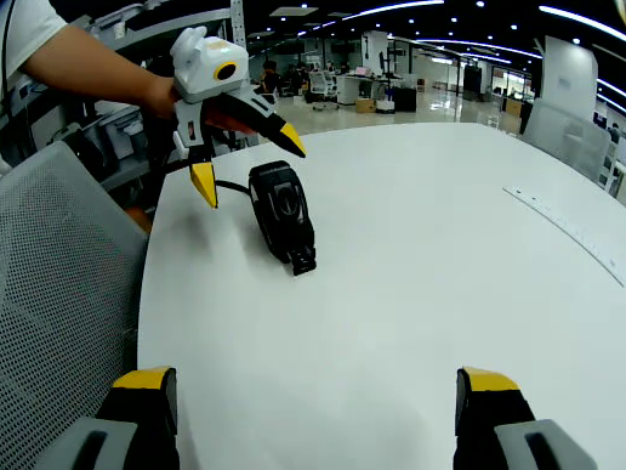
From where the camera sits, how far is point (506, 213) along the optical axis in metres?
0.32

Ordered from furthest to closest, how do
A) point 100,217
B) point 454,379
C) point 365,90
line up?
point 365,90 → point 100,217 → point 454,379

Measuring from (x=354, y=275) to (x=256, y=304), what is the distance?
96 mm

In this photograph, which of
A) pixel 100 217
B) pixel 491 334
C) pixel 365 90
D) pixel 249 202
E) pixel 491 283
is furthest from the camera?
pixel 365 90

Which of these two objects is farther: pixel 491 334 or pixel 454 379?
pixel 491 334

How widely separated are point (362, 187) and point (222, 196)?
0.22 metres

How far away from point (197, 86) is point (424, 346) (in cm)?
32.2

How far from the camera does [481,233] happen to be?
10.93 inches

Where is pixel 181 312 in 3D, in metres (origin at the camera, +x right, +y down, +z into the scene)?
(-0.125, 0.072, 0.214)

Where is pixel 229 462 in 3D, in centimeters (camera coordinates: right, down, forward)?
(-5.3, 14.3, 10.9)

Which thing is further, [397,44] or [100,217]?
[397,44]

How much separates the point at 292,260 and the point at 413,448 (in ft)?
0.62

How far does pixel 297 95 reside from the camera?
5.48 m

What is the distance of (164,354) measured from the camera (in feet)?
0.58

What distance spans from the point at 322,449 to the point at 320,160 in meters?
0.46

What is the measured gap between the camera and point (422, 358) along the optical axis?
0.16 meters

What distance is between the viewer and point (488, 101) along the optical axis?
454.5 centimetres

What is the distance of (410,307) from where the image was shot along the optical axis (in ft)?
0.67

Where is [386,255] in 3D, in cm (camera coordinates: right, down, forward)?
(7.6, 2.1, 25.8)

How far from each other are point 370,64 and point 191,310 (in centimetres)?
659.3

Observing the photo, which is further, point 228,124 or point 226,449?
point 228,124

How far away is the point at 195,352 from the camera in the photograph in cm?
17.9

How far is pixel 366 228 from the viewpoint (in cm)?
29.8
